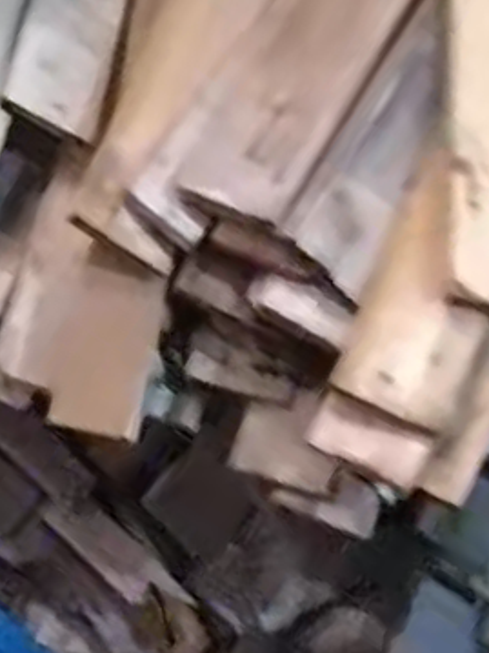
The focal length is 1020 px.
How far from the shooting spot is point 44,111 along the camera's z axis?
2.997ft

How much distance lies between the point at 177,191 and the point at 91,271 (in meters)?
0.110

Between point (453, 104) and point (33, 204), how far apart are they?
1.265 feet

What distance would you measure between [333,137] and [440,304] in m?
0.173

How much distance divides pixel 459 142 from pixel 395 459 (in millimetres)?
286

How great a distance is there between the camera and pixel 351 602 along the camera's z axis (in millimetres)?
1183

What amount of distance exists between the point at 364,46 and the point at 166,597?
0.706 m

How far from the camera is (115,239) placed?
882mm

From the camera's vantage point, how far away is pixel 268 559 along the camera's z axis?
1222 millimetres

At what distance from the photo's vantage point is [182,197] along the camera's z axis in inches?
34.28

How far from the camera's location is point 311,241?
859mm

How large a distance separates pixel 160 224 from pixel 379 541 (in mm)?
491

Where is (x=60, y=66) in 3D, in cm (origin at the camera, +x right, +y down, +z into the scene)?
(-16.8, -23.8, 92.3)

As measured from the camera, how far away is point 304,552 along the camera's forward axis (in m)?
1.205

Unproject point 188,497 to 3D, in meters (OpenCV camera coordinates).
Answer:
(-0.068, 0.206, 1.233)

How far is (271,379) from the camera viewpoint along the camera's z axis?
950mm

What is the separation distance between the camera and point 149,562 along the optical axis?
1.263 metres

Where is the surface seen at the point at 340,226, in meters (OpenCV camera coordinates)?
(0.081, -0.085, 0.874)

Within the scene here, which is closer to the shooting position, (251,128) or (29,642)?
(251,128)

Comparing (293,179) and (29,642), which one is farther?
(29,642)
